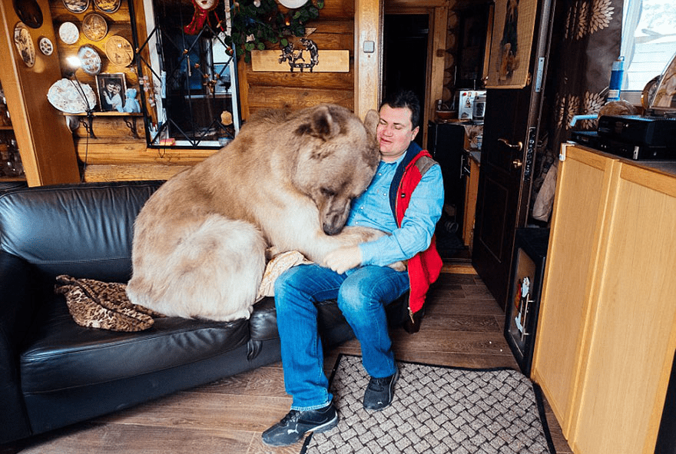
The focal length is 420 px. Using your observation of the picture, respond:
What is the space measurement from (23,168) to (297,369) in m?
4.08

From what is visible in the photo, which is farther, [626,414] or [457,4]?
[457,4]

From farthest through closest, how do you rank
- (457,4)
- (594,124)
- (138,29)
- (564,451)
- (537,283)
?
(457,4), (138,29), (594,124), (537,283), (564,451)

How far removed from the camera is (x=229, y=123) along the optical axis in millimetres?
4297

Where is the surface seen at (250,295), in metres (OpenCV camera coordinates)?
(-0.44, 0.34, 2.07)

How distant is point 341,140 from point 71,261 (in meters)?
1.70

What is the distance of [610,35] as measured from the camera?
2654mm

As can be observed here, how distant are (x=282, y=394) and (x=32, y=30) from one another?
4.01 metres

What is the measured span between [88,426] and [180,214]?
3.70ft

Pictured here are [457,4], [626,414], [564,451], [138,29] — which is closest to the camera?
[626,414]

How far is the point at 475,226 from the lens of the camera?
12.4 ft

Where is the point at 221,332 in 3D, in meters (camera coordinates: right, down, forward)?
(-0.56, 0.50, 2.00)

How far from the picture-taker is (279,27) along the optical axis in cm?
372

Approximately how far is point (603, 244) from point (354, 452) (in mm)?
1341

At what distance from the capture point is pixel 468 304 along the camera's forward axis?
3199 mm

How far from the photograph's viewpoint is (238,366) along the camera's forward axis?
226 cm

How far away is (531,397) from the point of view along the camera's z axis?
2.16 metres

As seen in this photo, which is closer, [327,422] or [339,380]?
[327,422]

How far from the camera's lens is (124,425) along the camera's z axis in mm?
2045

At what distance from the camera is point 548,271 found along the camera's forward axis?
2.07m

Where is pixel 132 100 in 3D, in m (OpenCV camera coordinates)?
(-2.07, -1.28, 4.20)

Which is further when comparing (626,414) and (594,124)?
(594,124)

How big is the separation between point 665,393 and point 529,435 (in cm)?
92
